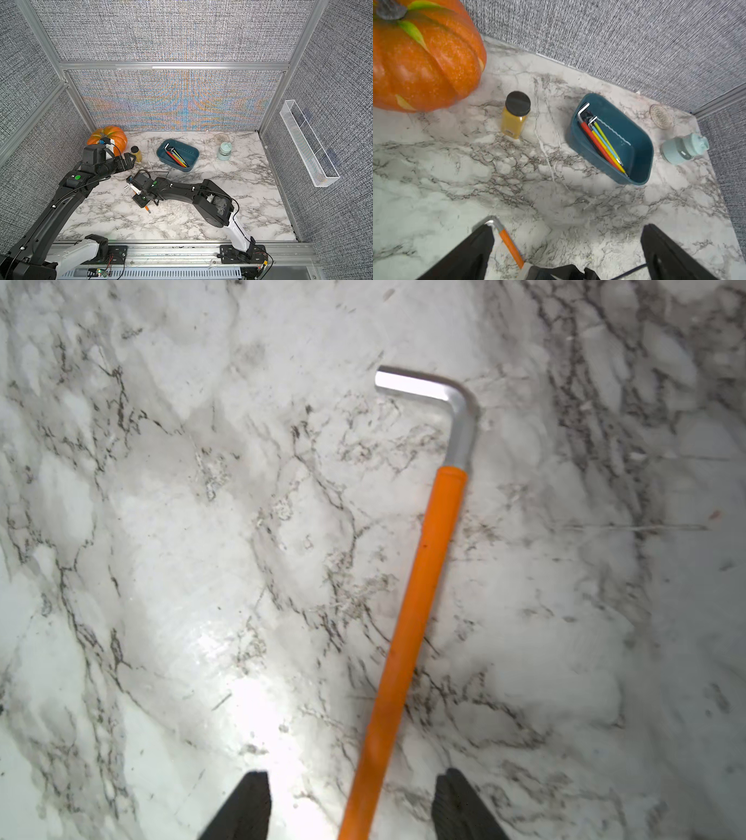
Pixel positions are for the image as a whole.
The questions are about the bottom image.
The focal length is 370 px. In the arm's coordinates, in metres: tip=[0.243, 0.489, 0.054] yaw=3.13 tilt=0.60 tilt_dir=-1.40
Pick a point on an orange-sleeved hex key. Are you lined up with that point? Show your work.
Orange-sleeved hex key: pixel (408, 621)
Spot straight below the gripper: (368, 760)
Offset right in the picture ~ 0.014 m
Offset up in the picture ~ 0.045 m
Picture right, in the arm's axes = (cos(yaw), sin(yaw)) = (cos(3.13), sin(3.13)) = (-1.000, 0.012)
Picture up, in the arm's axes = (-sin(yaw), cos(yaw)) = (-0.012, -1.000)
Move = offset right * picture right + offset up * picture up = 0.014 * (-1.000, 0.012) + 0.045 * (-0.012, -1.000) = (-0.015, -0.045) m
Goal = tip + move = (0.243, 0.489) + (-0.015, -0.045) = (0.228, 0.444) m
Distance to move = sqrt((-0.015)**2 + (-0.045)**2) = 0.047 m
Lined up (within 0.02 m)? 0.047 >= 0.02, so no
